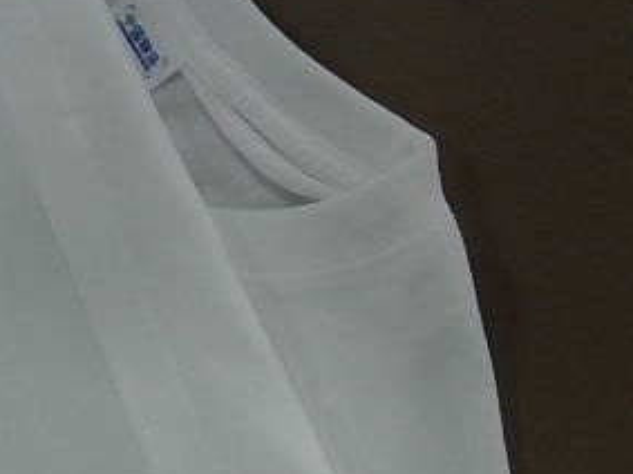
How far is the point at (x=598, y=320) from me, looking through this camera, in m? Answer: Approximately 0.296 m.
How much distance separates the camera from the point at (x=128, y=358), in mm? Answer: Estimated at 323 mm.
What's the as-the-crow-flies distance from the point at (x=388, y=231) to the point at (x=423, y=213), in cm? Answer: Best guess: 1.2 cm.
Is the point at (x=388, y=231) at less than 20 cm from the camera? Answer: No.
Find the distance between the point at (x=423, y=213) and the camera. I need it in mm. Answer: About 307 mm from the camera.
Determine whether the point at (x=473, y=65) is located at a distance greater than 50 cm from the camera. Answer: No.
